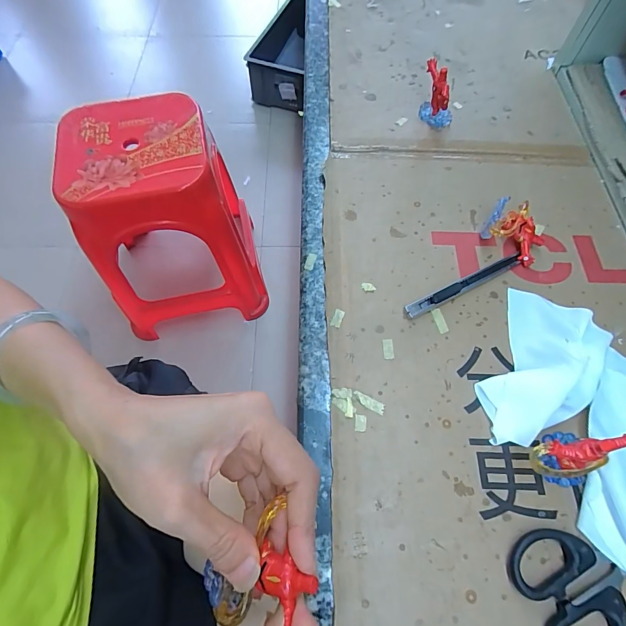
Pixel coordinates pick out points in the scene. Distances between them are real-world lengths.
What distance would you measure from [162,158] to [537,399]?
764 millimetres

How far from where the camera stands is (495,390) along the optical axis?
0.266 m

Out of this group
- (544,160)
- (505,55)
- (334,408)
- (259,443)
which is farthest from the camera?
(505,55)

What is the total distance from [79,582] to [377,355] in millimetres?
274

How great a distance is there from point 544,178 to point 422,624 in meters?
0.387

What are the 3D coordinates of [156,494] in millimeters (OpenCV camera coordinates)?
(-67, 78, 158)

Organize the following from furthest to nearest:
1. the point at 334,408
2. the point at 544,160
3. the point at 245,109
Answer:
the point at 245,109 > the point at 544,160 > the point at 334,408

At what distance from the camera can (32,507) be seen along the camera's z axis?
26.0 cm

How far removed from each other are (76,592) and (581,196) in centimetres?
53.9

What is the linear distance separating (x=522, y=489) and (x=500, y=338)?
10.8 centimetres

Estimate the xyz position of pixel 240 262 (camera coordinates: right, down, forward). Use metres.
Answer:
(-0.185, -0.129, 0.938)

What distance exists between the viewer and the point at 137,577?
27.8 cm

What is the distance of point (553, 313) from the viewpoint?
29.2cm

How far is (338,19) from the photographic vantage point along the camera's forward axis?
0.487 m

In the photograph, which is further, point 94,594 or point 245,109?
point 245,109

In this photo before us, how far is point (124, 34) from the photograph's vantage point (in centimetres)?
200.5

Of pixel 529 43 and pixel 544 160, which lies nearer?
pixel 544 160

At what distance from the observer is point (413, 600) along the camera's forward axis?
0.704ft

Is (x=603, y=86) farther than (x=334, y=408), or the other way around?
(x=603, y=86)

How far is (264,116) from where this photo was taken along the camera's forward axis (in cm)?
156.6

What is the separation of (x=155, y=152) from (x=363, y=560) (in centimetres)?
78.8

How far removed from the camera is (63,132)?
787mm

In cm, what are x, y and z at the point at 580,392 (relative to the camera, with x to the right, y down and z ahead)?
(18.6, 5.5, 25.4)
